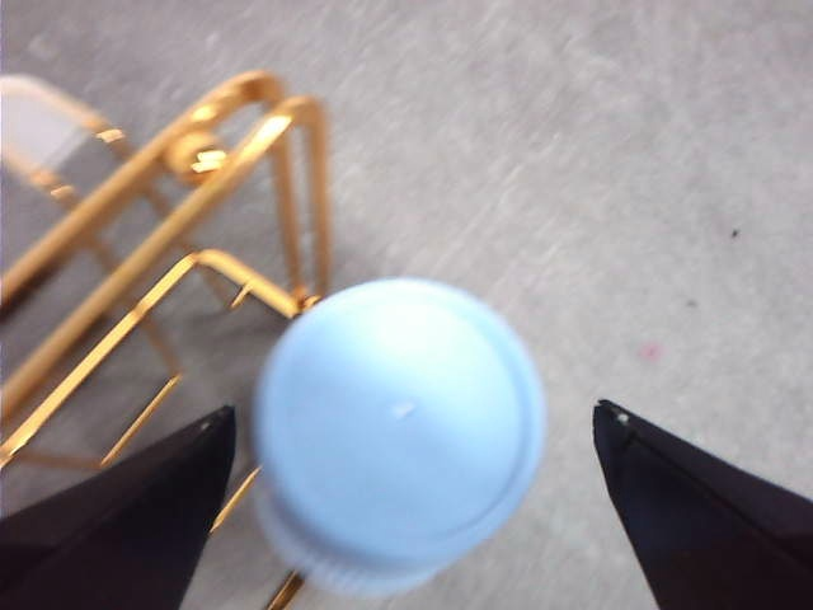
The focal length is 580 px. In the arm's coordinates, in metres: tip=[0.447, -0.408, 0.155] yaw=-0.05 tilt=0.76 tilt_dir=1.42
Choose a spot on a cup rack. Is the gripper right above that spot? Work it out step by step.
Cup rack: pixel (192, 141)
Where the gripper would land: (415, 422)
Gap right in the picture ≈ -0.064 m
Gap up in the picture ≈ 0.083 m
Picture right, in the arm's axes = (cos(yaw), sin(yaw)) = (cos(-0.05), sin(-0.05)) = (0.999, -0.050)
Picture up, in the arm's axes = (-sin(yaw), cos(yaw)) = (0.050, 0.999)
Move = gap right · picture right + gap up · picture up = -0.064 · (0.999, -0.050) + 0.083 · (0.050, 0.999) = (-0.060, 0.086) m
New position = tip + move = (0.447, -0.408) + (-0.060, 0.086) = (0.387, -0.322) m
Distance to move = √((-0.060)² + 0.086²) = 0.105 m
Lined up (within 0.02 m)? 0.105 ≥ 0.02, so no
